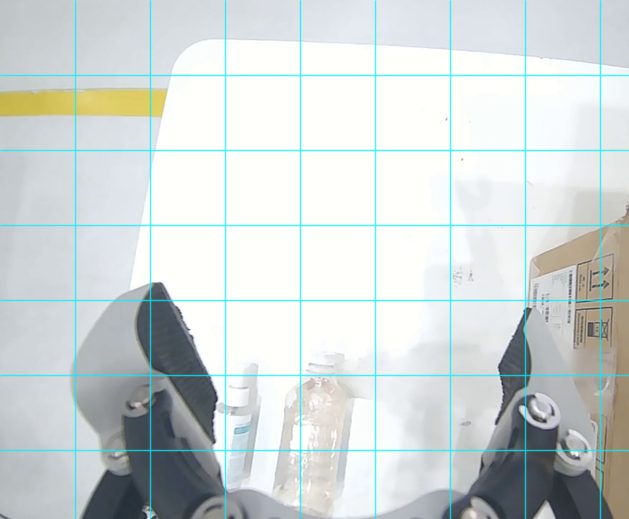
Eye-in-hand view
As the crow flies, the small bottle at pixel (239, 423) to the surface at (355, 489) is 153 mm.
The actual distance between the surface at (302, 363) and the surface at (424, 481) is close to 192 mm.
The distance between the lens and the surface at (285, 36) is 1192 mm.
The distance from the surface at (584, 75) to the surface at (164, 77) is 1267 mm.
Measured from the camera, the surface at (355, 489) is 362 mm away.
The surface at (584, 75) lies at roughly 396 mm from the camera.
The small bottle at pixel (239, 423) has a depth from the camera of 376 mm.
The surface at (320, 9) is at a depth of 1187 mm.
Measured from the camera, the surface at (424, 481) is 349 mm away.
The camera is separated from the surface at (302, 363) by 401 mm.
